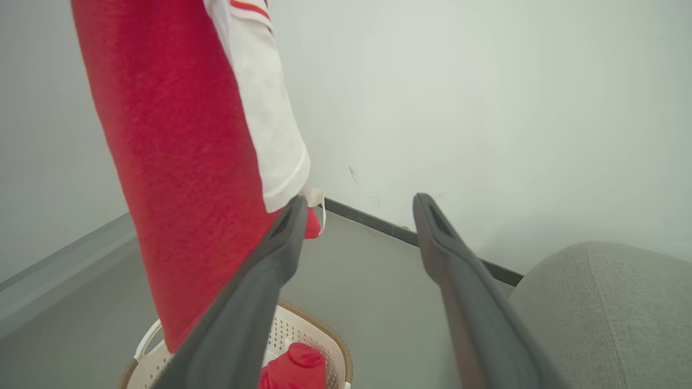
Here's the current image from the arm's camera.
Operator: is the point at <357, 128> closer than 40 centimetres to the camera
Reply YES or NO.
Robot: NO.
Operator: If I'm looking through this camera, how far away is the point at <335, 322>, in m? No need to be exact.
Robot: 0.64
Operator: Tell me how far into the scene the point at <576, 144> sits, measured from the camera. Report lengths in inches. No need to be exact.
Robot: 21
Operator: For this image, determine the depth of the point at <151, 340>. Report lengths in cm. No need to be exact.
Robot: 39
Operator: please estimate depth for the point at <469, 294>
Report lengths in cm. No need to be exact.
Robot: 7
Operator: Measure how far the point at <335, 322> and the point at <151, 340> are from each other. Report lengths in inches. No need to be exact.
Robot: 15
